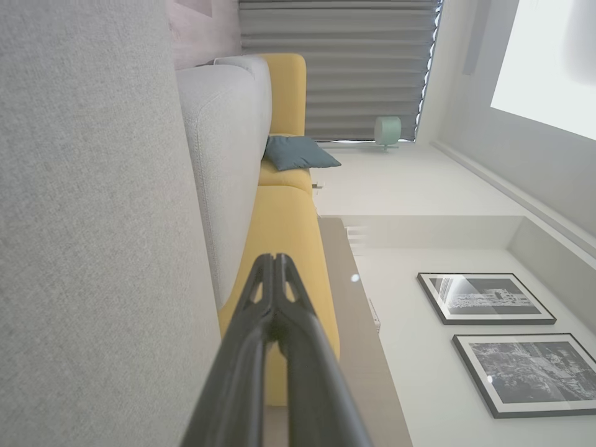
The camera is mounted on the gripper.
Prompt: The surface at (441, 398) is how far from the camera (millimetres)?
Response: 1300 millimetres

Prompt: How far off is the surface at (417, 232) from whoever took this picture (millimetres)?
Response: 2248 millimetres

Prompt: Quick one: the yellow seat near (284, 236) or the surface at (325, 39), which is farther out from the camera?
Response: the surface at (325, 39)

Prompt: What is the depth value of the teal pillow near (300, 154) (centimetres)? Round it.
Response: 202 centimetres

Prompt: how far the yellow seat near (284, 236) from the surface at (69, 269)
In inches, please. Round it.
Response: 44 inches

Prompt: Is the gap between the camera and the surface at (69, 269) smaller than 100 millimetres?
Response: no

